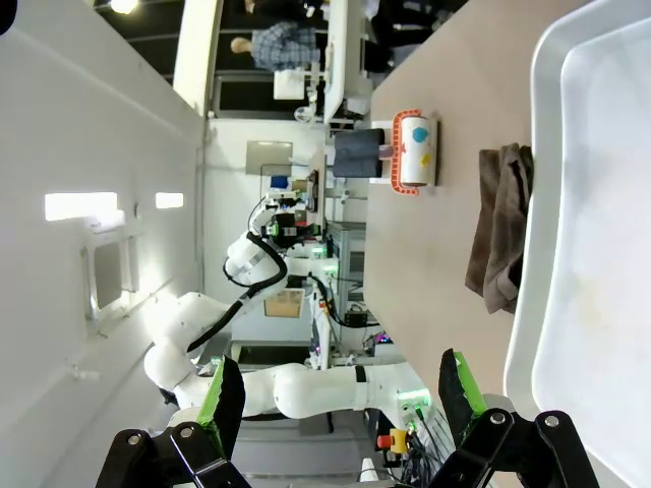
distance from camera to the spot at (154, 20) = 4.73 m
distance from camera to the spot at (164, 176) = 4.11 m
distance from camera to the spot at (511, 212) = 0.31 m
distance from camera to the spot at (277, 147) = 5.77 m
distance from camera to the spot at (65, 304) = 2.09 m
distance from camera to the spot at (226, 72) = 5.52 m
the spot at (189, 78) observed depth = 5.26 m
